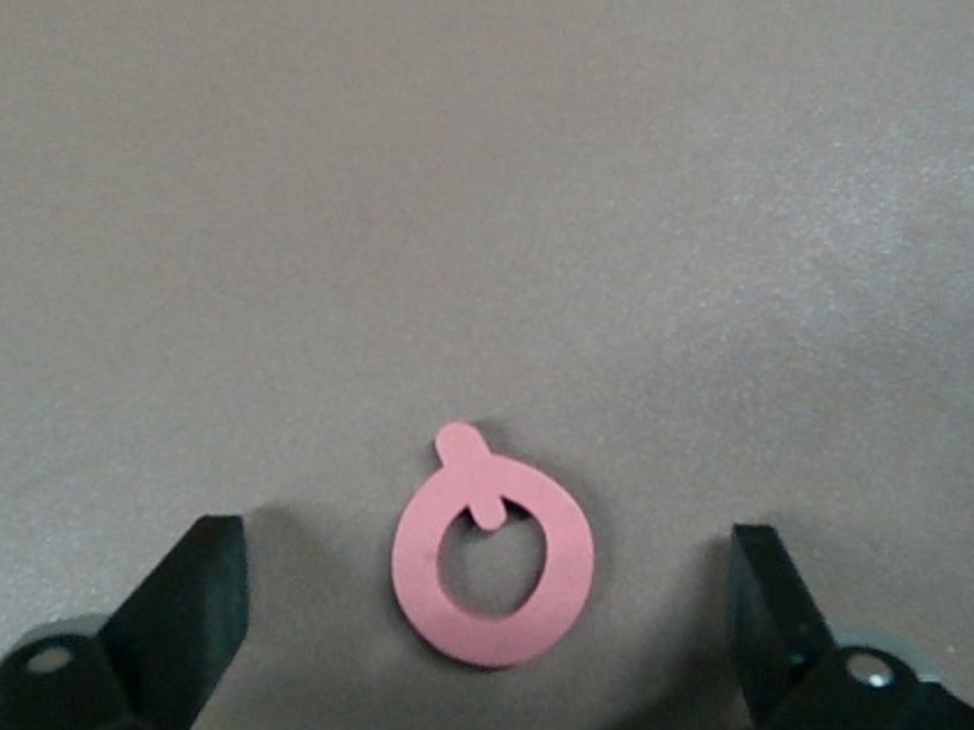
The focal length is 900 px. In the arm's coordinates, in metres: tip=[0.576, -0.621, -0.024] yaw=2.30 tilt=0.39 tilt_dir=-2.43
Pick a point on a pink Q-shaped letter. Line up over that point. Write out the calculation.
Pink Q-shaped letter: pixel (477, 480)
Going straight down, the gripper lands at: (487, 573)
Error right in the image: about -0.001 m
Error up in the image: about 0.016 m
Image right, in the arm's axes = (cos(yaw), sin(yaw)) = (cos(2.30), sin(2.30)) = (-0.666, 0.746)
Image up, in the arm's axes = (-sin(yaw), cos(yaw)) = (-0.746, -0.666)
Move = error right * image right + error up * image up = -0.001 * (-0.666, 0.746) + 0.016 * (-0.746, -0.666) = (-0.011, -0.011) m
Target = tip + move = (0.576, -0.621) + (-0.011, -0.011) = (0.565, -0.632) m
Length of the move = sqrt((-0.011)^2 + (-0.011)^2) = 0.016 m
Lined up already (within 0.02 m)? 0.016 < 0.02, so yes
